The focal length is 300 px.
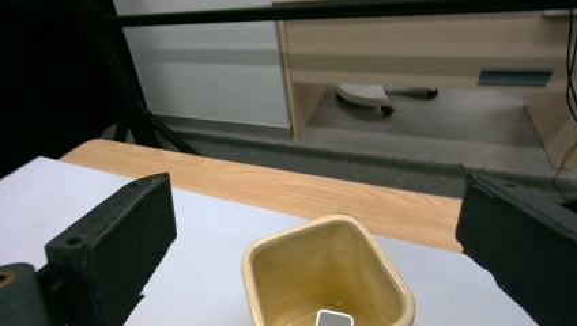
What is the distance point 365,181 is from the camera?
1.319m

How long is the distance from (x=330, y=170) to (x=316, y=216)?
1050 millimetres

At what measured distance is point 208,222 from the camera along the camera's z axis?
35.8 centimetres

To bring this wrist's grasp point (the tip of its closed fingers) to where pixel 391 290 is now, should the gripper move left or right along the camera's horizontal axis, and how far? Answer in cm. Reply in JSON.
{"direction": "right", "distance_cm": 4.8}

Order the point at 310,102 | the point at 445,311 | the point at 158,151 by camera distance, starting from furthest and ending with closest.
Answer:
the point at 310,102, the point at 158,151, the point at 445,311

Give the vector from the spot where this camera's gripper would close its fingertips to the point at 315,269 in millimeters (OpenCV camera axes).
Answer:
(11, 72, 104)

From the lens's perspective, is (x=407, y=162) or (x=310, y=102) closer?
(x=407, y=162)

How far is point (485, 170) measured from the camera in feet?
4.230

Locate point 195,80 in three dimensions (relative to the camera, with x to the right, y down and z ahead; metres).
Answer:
(-0.497, -0.440, 1.585)

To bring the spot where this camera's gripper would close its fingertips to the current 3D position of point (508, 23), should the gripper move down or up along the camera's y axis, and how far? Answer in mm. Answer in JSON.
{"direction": "up", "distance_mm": 482}

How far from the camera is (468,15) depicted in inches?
40.49

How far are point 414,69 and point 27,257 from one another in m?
1.288

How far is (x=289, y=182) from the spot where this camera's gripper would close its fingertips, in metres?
0.316

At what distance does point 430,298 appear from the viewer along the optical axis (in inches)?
10.02

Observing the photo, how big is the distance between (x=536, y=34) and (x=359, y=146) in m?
0.794

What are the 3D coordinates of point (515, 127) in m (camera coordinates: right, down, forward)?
(1.166, -0.183, 1.507)

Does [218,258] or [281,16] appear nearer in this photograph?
[218,258]

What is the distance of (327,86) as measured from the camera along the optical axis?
79.89 inches

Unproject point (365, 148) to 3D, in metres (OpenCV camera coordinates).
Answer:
(0.394, -0.071, 1.506)

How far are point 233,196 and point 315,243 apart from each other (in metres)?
0.236

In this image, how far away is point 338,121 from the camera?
5.708 feet

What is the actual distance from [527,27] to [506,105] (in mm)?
836

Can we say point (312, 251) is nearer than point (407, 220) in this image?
Yes

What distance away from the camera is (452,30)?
107.3cm

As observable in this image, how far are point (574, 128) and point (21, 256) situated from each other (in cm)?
170.3

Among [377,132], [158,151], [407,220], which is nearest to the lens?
[407,220]

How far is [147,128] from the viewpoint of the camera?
58.91 inches
